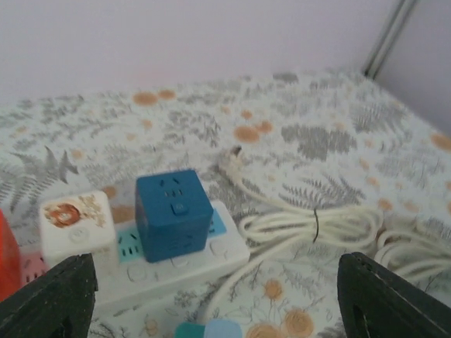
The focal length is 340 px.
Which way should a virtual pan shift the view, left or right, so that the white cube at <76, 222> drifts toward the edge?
right

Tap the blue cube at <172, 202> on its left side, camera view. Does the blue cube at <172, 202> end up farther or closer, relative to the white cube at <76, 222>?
farther

